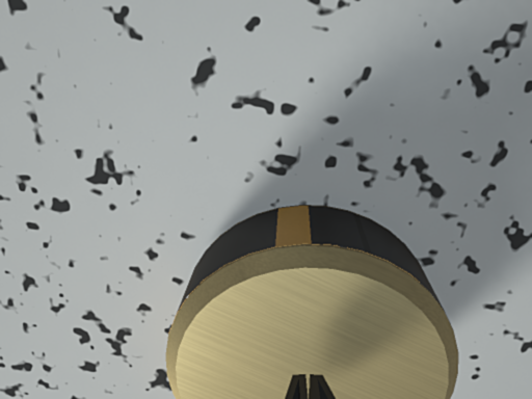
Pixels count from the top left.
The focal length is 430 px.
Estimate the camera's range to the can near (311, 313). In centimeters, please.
approx. 11.4 cm
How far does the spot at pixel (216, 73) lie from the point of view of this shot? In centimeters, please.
approx. 12.6 cm
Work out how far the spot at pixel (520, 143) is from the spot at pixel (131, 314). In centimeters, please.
approx. 14.3 cm
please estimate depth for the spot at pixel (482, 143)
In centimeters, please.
approx. 12.9 cm
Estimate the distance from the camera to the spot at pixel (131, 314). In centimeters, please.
approx. 16.1 cm
